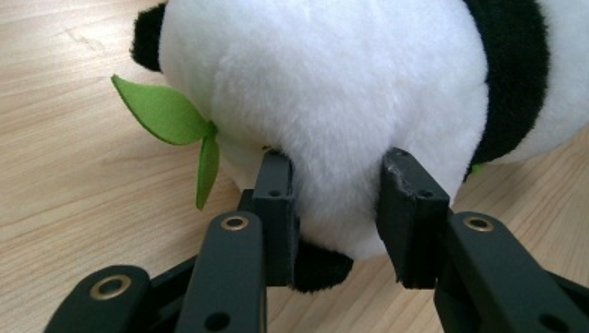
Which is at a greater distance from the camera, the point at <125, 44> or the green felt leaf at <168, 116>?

The point at <125, 44>.

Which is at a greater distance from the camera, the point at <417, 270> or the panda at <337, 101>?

The panda at <337, 101>.

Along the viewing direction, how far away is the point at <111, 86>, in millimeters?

Roughly 189 mm.

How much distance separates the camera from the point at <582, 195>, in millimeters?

Roughly 233 mm.

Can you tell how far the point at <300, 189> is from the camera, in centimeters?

Roughly 9.5 cm.

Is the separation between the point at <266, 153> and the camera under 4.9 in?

Yes.

